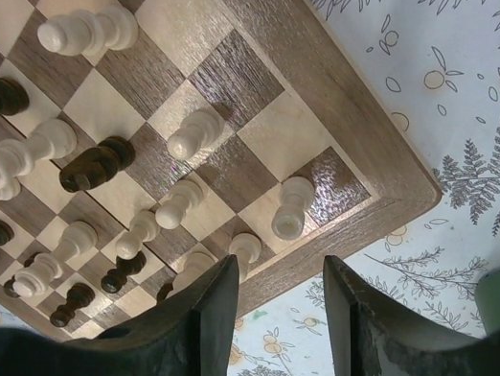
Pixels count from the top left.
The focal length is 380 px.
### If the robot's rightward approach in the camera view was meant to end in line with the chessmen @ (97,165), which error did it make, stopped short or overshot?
overshot

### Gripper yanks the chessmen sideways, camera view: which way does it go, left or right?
right

